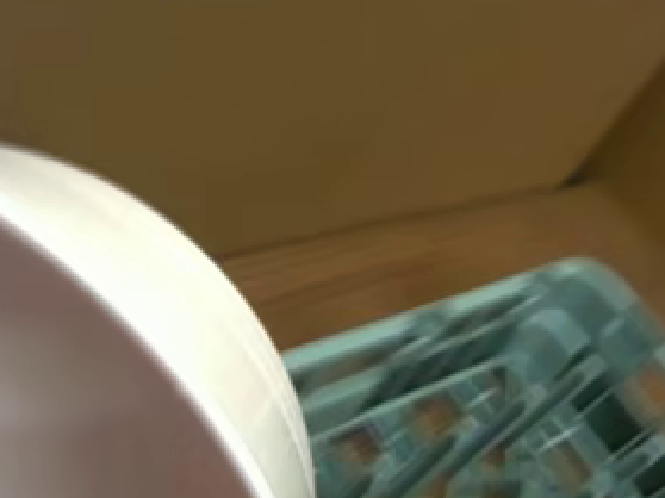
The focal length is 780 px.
How far does the dish rack at pixel [585, 425] lie from the point of view of this shot?
=> 47.8 cm
How far does the point at [34, 36] lie from the point of view of this shot?
=> 30.5 cm
How far does the point at [582, 275] lie from the point of view of this shot?
=> 45.8 cm
How far does the point at [475, 117] lie from the point of view of this shot?
=> 53.8 cm
How far does the point at [632, 225] lie from the point of view of this shot?
=> 70.9 cm
How far does the point at [315, 396] lie from the point of view of this shot?
=> 36.2 cm
Tell me if the point at [513, 270] is farther away than the point at [179, 222]. True or false?
=> true
How far is the point at [475, 117] away from the point at [582, 275]?
=> 14.1 cm
